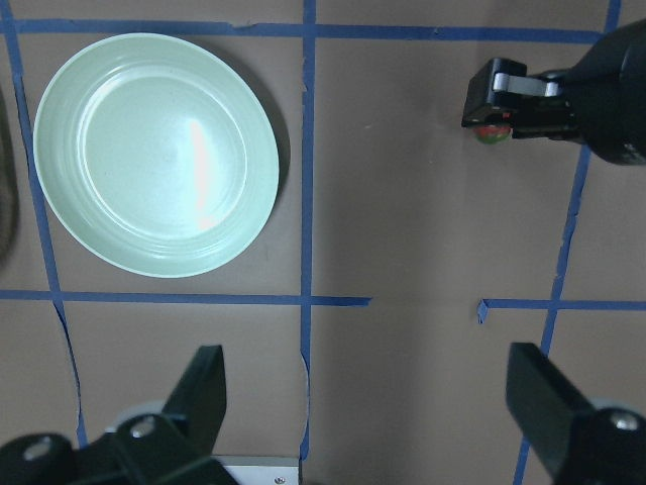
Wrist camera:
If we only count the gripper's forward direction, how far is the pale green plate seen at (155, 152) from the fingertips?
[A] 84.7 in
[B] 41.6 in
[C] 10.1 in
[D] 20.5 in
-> C
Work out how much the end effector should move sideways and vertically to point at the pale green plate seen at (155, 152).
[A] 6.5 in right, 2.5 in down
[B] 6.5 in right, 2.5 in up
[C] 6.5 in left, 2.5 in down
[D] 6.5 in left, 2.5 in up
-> D
